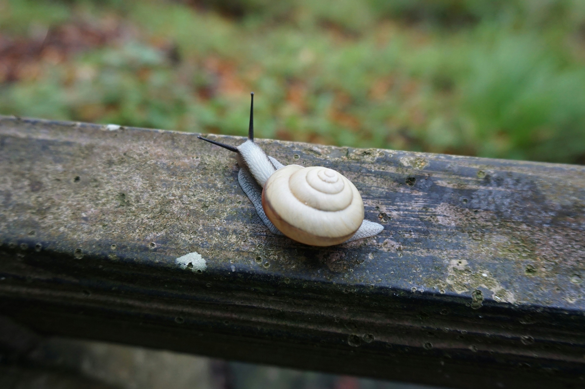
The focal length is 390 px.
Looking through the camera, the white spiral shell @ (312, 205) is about 13 cm away.
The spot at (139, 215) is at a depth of 14 cm.
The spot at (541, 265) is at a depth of 13 cm.
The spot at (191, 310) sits 14 cm from the camera.
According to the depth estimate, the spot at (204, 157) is 16 cm from the camera.
